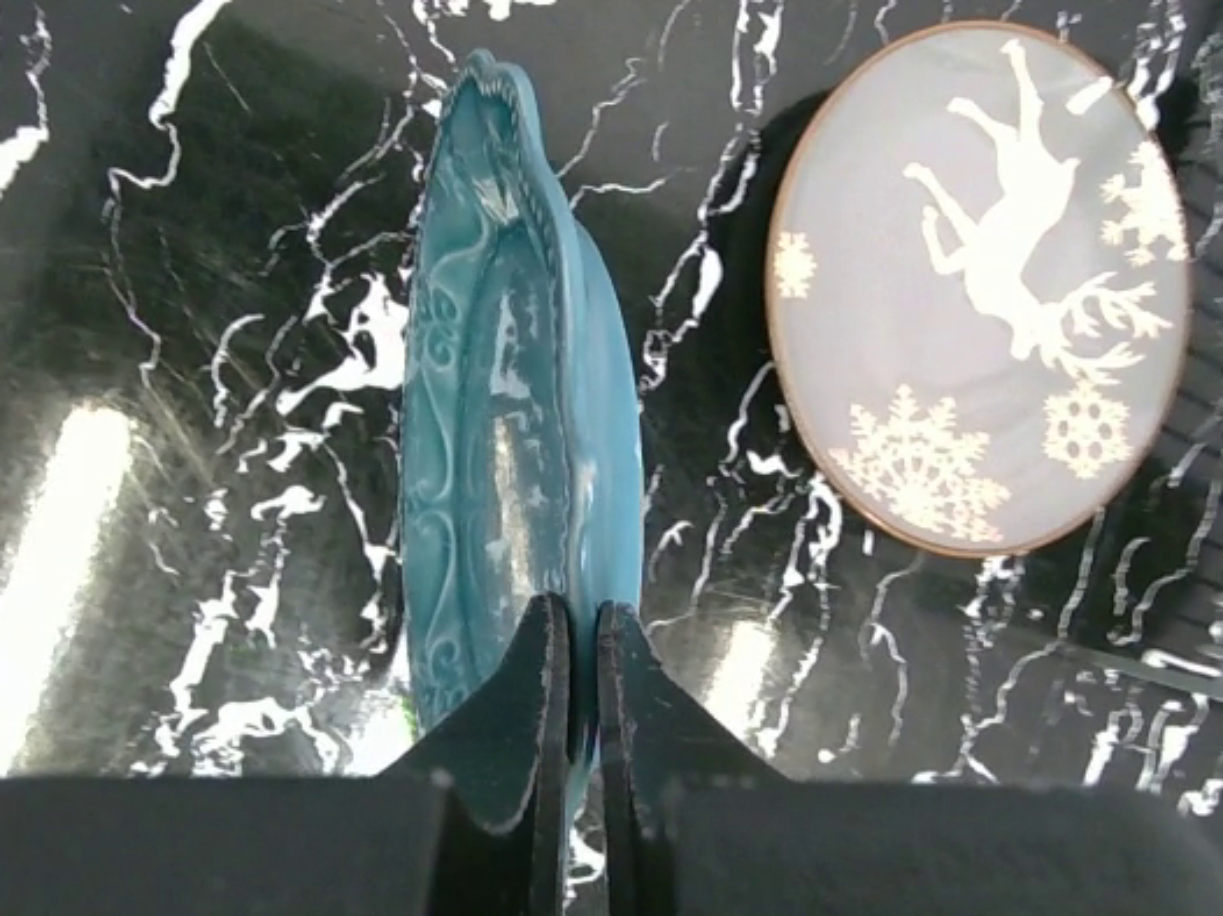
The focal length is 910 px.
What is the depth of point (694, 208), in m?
0.354
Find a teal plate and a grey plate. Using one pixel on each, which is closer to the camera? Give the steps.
Teal plate: at (521, 461), depth ≈ 14.3 cm
Grey plate: at (977, 249), depth ≈ 37.8 cm
Comparison: 14.3 < 37.8
Answer: teal plate
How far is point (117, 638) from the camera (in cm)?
30.1
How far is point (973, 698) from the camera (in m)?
0.421
